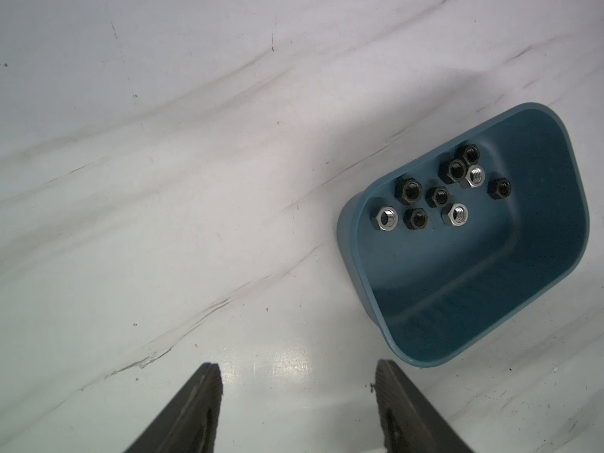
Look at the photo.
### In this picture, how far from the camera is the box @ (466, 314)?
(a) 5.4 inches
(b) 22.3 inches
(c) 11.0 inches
c

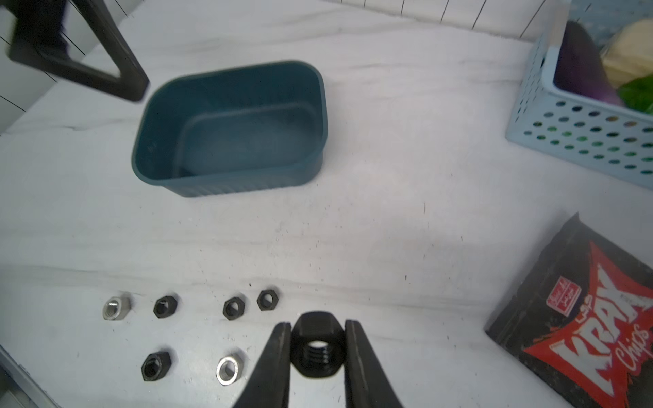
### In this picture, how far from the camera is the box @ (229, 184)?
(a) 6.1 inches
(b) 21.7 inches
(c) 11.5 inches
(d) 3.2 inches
c

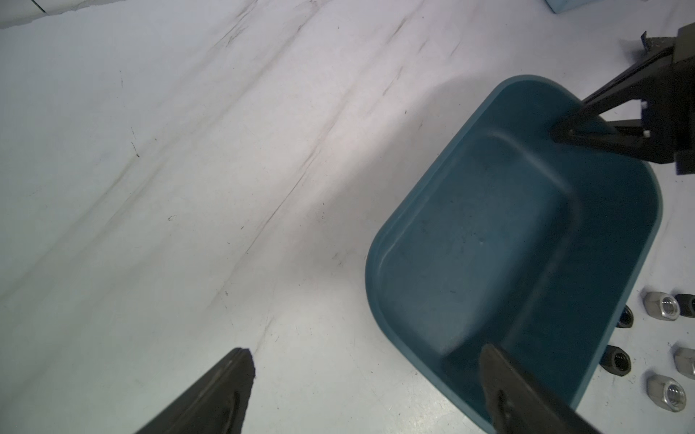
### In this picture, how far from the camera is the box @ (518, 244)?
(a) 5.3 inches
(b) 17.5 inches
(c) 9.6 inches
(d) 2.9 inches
c

